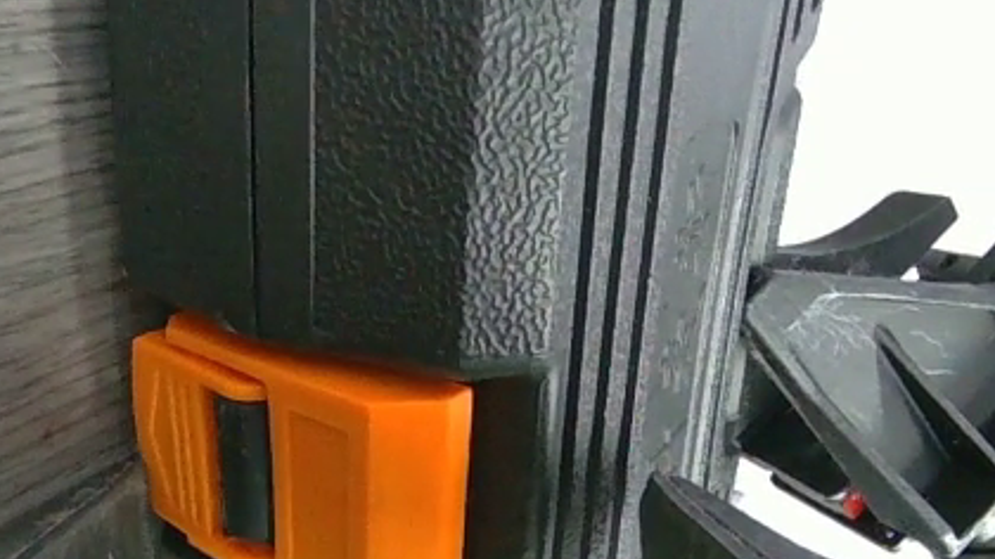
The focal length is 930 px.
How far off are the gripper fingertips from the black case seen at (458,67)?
2.9 in.
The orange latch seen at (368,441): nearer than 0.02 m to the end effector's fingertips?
No.
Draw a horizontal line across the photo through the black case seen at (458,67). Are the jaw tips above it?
No.
